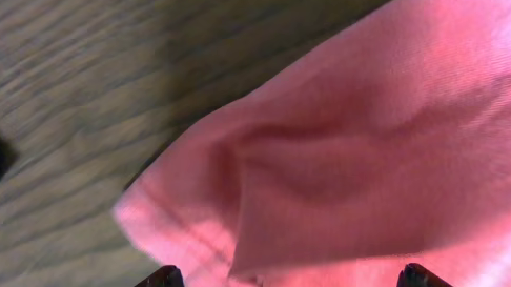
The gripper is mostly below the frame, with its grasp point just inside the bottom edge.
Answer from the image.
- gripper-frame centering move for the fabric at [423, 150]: right 4.4 cm and up 2.6 cm
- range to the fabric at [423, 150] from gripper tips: 6.0 cm
